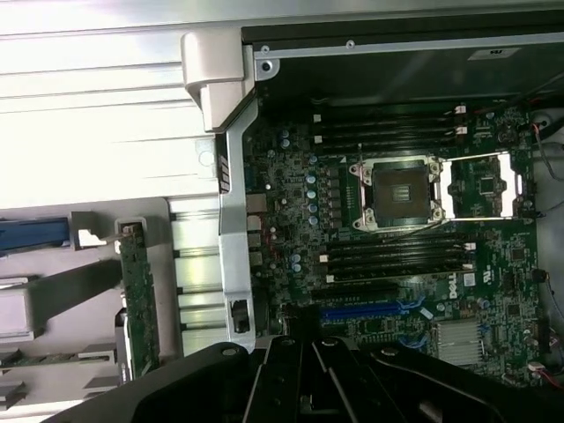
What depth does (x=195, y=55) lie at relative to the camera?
20.0cm

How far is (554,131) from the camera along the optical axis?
1.225ft

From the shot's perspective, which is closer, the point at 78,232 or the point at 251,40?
the point at 251,40

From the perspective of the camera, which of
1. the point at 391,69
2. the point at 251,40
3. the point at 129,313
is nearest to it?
the point at 251,40

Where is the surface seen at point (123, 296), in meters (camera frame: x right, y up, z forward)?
(-0.131, -0.067, 0.287)

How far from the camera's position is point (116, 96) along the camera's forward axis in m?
0.363

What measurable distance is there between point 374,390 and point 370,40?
19.1cm

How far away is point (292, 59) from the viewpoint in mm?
204

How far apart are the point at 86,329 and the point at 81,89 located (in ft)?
0.832

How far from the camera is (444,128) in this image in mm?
349

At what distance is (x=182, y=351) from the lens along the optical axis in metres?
0.373

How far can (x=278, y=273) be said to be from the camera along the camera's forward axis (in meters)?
0.353

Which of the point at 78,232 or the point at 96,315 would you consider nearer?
the point at 78,232

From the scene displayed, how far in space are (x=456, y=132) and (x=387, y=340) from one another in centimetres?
22.2

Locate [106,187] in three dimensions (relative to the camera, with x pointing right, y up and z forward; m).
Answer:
(-0.186, 0.030, 0.366)

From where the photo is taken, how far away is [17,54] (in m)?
0.360

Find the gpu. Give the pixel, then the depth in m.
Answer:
(137,295), 0.305 m

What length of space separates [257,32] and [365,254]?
23.4 cm

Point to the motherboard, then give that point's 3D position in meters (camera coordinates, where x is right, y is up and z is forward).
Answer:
(397,256), at (0.118, -0.041, 0.354)
